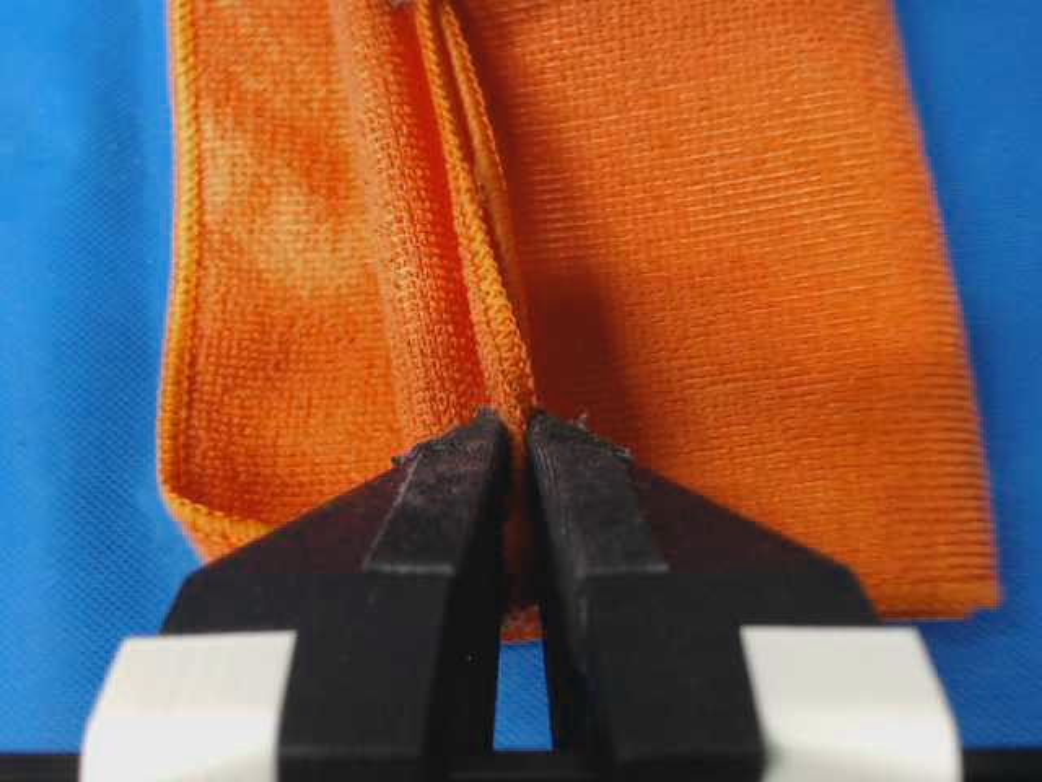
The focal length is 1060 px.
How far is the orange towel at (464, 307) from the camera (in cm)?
18.8
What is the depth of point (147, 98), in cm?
22.0
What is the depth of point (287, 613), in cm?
8.1
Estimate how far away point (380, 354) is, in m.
0.188
